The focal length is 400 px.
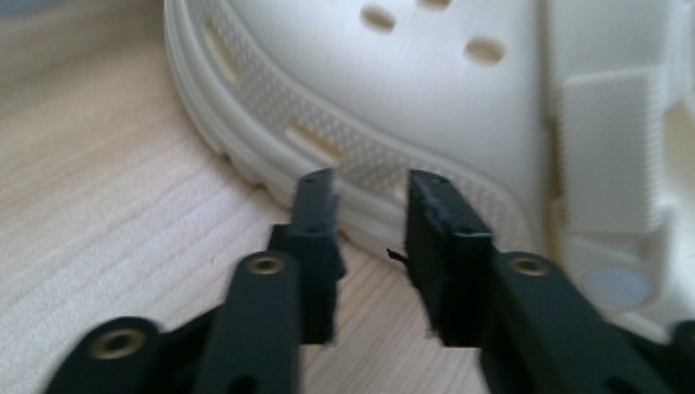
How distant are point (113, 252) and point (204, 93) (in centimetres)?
6.0

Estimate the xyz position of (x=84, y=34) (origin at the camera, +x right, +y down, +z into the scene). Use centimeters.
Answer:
(-9.5, -5.9, 14.0)

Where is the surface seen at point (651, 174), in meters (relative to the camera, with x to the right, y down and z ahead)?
(0.070, -0.005, 0.094)

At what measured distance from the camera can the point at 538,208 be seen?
4.38 inches

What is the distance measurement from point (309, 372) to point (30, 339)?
0.080 meters

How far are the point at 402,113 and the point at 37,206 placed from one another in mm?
112

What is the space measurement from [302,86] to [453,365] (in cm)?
11.0

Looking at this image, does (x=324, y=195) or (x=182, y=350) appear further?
(x=324, y=195)

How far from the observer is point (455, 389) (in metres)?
0.142

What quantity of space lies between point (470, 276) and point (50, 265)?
116mm

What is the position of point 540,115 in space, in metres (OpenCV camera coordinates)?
(0.056, -0.024, 0.119)

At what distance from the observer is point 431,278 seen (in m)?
0.086

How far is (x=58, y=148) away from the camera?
0.409 feet

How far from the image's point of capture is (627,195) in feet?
0.319

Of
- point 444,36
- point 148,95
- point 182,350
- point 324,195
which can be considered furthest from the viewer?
point 148,95

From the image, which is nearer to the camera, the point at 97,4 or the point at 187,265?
the point at 187,265

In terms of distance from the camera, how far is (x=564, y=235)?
109 mm

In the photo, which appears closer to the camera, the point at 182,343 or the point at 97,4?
the point at 182,343

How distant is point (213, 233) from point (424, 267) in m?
0.075

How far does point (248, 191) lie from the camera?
0.141 meters

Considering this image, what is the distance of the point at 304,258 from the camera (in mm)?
77

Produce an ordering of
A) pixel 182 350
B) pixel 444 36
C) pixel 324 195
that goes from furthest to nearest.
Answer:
pixel 444 36 > pixel 324 195 > pixel 182 350

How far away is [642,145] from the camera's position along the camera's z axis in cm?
9.3
